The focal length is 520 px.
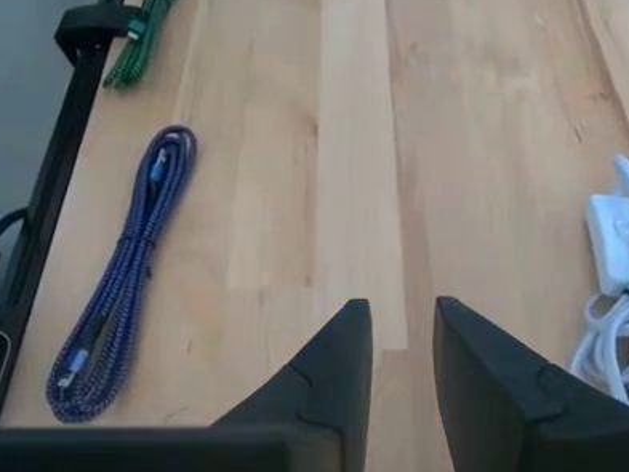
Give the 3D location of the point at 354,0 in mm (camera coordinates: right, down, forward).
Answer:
(30, -170, 370)

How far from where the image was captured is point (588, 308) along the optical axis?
228 mm

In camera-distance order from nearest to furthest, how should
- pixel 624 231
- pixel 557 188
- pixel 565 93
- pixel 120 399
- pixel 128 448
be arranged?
pixel 128 448
pixel 624 231
pixel 120 399
pixel 557 188
pixel 565 93

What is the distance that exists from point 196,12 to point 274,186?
0.173 m

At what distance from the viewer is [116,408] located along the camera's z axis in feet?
0.823

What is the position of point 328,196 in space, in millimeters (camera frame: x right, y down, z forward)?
(9, -23, 293)

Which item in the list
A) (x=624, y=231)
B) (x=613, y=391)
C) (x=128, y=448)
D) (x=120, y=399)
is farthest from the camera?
(x=120, y=399)

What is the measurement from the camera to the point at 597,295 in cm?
23.4

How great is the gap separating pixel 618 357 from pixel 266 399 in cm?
19.7

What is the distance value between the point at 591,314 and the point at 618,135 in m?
0.122

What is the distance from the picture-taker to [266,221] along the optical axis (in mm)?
290

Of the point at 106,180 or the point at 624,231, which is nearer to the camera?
the point at 624,231

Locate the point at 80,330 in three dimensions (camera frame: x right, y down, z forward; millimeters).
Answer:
(-110, 45, 255)

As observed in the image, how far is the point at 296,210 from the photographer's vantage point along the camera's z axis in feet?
0.954

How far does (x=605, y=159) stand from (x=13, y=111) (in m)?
1.652

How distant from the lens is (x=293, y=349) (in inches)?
9.97

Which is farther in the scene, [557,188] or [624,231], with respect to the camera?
[557,188]

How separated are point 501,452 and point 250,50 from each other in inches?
13.17

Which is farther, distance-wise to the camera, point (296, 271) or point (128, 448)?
point (296, 271)

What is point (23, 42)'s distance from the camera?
5.551 feet

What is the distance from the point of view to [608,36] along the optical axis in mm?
325

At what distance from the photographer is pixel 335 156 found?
306 millimetres

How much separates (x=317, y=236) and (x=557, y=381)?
0.714ft
